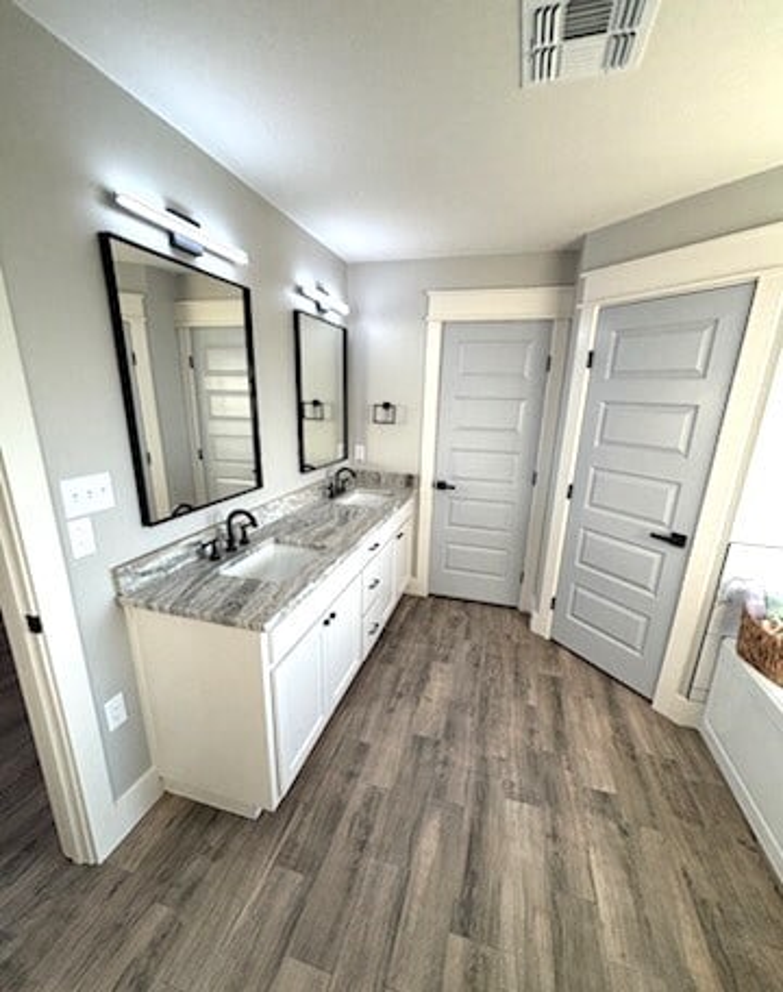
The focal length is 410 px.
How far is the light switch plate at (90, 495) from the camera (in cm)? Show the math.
Edge pixels: (61, 501), (114, 490)
True size ≈ 16.8 cm
Size in the image = √((114 − 61)² + (501 − 490)²) = 54 px
Distance = focal length × true size / size in the image = 410 × 16.8 / 54 = 127.6 cm
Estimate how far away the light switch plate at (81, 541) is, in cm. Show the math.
Edge pixels: (78, 518), (85, 557)
True size ≈ 12.5 cm
Size in the image = √((85 − 78)² + (557 − 518)²) = 40 px
Distance = focal length × true size / size in the image = 410 × 12.5 / 40 = 128.1 cm
